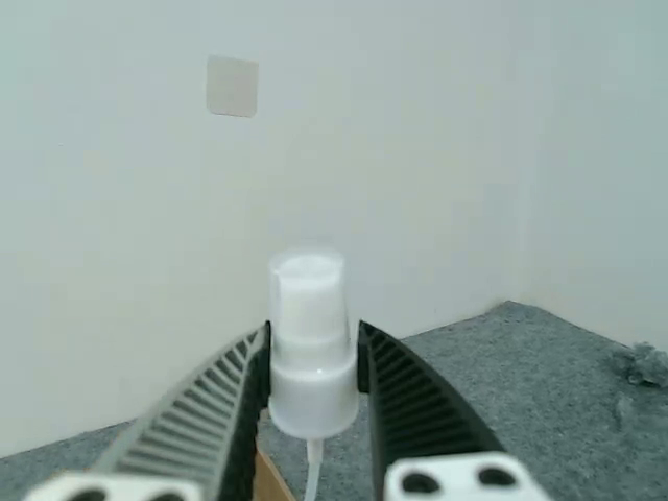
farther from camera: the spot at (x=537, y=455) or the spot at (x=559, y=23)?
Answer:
the spot at (x=559, y=23)
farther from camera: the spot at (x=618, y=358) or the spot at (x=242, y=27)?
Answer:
the spot at (x=618, y=358)
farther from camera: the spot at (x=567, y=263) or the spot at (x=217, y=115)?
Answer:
the spot at (x=567, y=263)
